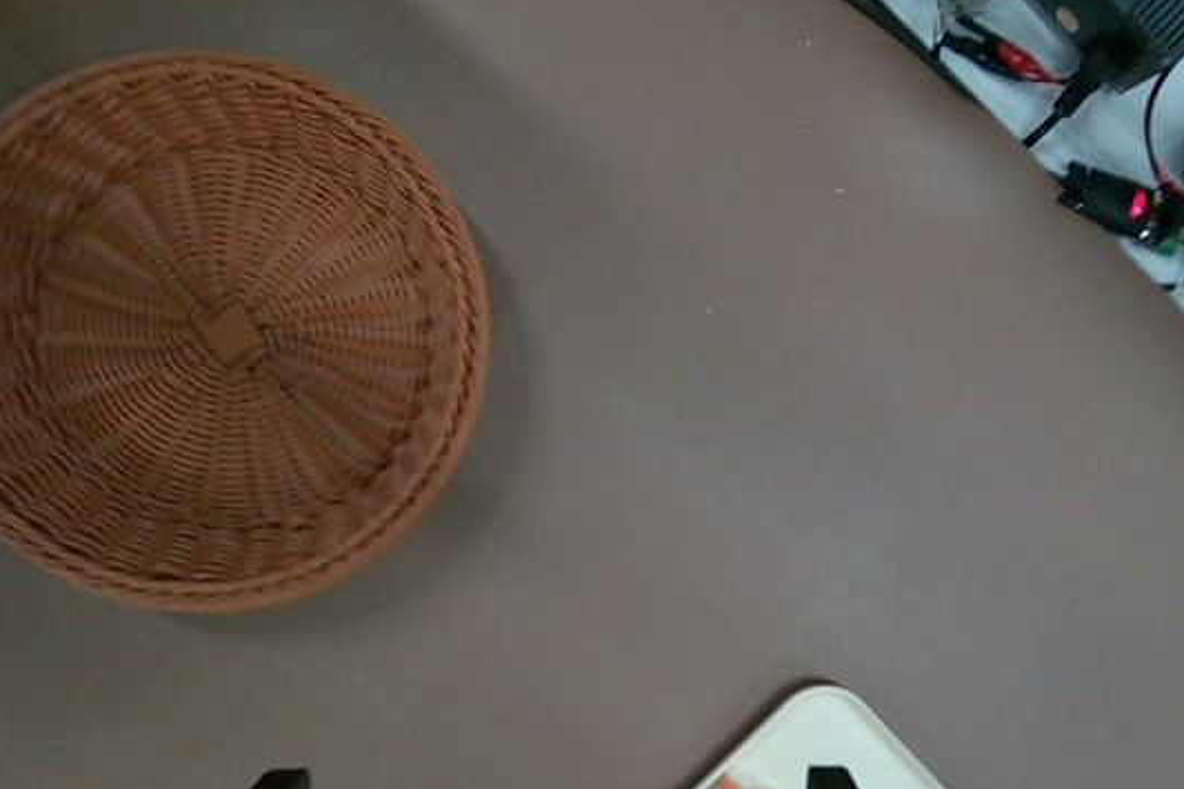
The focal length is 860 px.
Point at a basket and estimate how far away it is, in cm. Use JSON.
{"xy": [223, 307], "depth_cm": 48.4}
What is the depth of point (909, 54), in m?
0.546
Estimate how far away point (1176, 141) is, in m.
0.567
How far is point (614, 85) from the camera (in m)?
0.524
